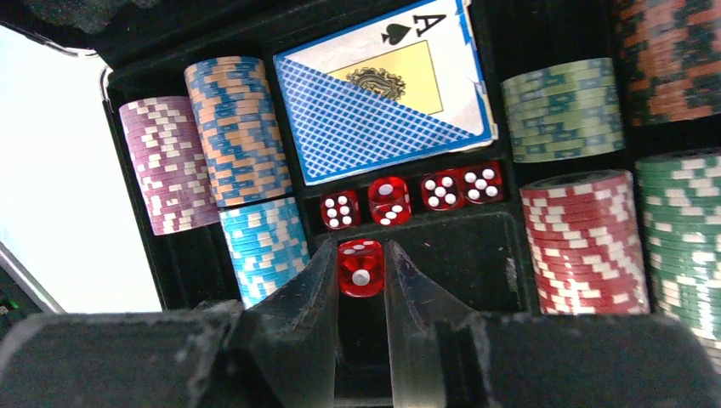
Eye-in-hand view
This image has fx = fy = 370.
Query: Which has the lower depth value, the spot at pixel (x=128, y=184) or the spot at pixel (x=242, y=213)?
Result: spot at pixel (x=242, y=213)
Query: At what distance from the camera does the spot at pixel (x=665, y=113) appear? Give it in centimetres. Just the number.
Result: 12.8
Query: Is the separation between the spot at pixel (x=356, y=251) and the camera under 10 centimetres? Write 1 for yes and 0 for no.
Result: 0
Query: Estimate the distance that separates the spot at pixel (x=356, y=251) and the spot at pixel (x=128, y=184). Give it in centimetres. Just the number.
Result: 14.6
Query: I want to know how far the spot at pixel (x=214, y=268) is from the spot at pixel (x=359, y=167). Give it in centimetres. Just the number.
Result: 11.9
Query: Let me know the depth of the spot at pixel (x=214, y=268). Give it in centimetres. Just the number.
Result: 22.6
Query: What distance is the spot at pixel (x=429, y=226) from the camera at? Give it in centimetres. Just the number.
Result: 18.9
